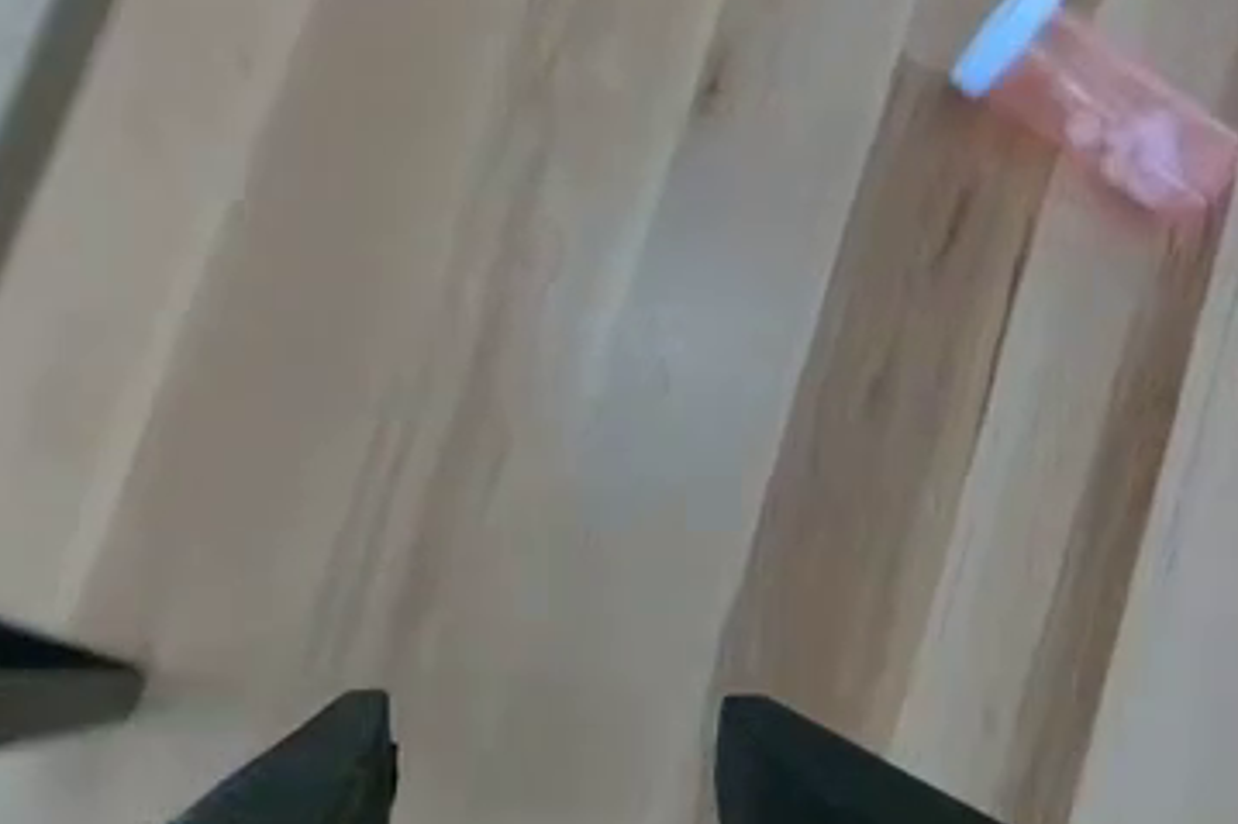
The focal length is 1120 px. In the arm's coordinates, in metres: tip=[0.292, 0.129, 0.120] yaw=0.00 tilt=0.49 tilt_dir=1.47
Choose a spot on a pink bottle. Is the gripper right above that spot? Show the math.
Pink bottle: pixel (1043, 67)
Going straight down, the gripper lands at: (490, 730)
Error right in the image ≈ 0.132 m
Error up in the image ≈ 0.154 m
Image right, in the arm's axes = (cos(yaw), sin(yaw)) = (cos(0.00), sin(0.00)) = (1.000, 0.000)
Image up, in the arm's axes = (-sin(yaw), cos(yaw)) = (0.000, 1.000)
Move = error right · image right + error up · image up = 0.132 · (1.000, 0.000) + 0.154 · (0.000, 1.000) = (0.132, 0.154) m
Target = tip + move = (0.292, 0.129) + (0.132, 0.154) = (0.424, 0.283) m
Length of the move = √(0.132² + 0.154²) = 0.203 m
Lined up (within 0.02 m)? 0.203 ≥ 0.02, so no
